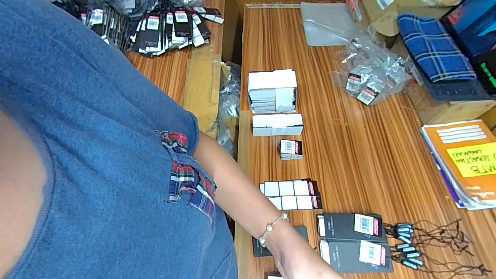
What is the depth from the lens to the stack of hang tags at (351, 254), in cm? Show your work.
Opposite edges: (320, 255), (390, 257)
Physical size across the line of sight: about 13.3 cm
Apparent size = sqrt((390 - 320)^2 + (257 - 255)^2) = 70 px
Focal length: about 230 px
Depth = focal length * physical size / apparent size = 230 * 13.3 / 70 = 43.7 cm
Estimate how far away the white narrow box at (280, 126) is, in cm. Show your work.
Opposite edges: (252, 125), (303, 124)
Physical size across the line of sight: about 12.9 cm
Apparent size = sqrt((303 - 252)^2 + (125 - 124)^2) = 51 px
Depth = focal length * physical size / apparent size = 230 * 12.9 / 51 = 58.2 cm
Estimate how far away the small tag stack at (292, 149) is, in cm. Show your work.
Opposite edges: (279, 149), (302, 149)
Physical size across the line of sight: about 5.5 cm
Apparent size = 302 - 279 = 23 px
Depth = focal length * physical size / apparent size = 230 * 5.5 / 23 = 55.0 cm
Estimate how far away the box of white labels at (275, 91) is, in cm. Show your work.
Opposite edges: (247, 91), (296, 91)
Physical size across the line of sight: about 12.6 cm
Apparent size = 296 - 247 = 49 px
Depth = focal length * physical size / apparent size = 230 * 12.6 / 49 = 59.1 cm
